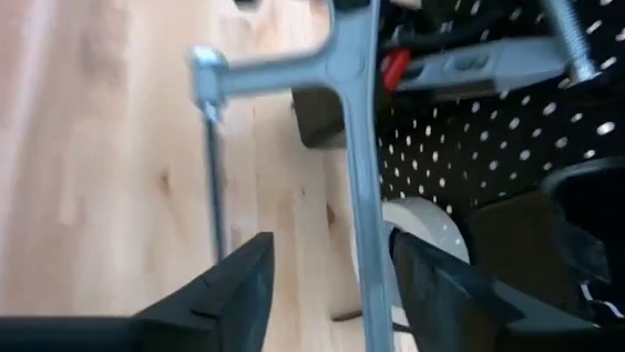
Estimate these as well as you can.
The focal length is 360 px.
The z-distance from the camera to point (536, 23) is 10.1 inches.
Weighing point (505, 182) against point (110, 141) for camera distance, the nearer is point (505, 182).
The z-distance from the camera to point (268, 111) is 16.8 inches.
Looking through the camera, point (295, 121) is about 17.3 inches away.
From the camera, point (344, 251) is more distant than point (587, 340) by 14.9 inches.
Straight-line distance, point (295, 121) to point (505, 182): 9.6 inches.
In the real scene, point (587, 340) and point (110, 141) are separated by 14.6 inches, point to point.
